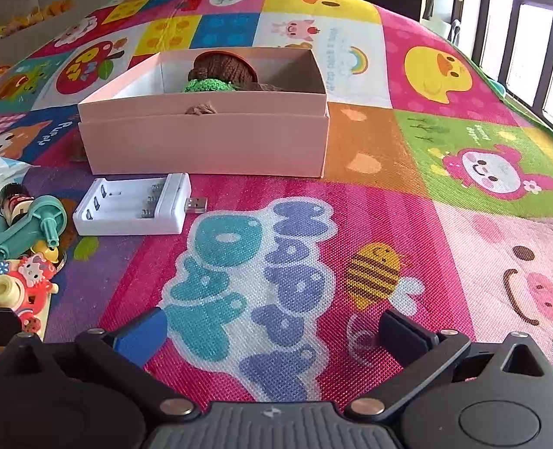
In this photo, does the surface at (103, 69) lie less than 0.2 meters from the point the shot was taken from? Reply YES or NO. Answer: NO
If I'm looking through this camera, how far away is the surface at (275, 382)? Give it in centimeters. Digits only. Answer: 12.9
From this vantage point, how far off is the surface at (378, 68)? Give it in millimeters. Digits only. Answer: 413
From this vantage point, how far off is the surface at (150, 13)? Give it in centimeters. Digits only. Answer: 50.2
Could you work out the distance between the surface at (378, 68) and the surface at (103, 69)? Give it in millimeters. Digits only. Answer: 435
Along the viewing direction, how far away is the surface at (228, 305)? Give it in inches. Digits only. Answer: 6.3
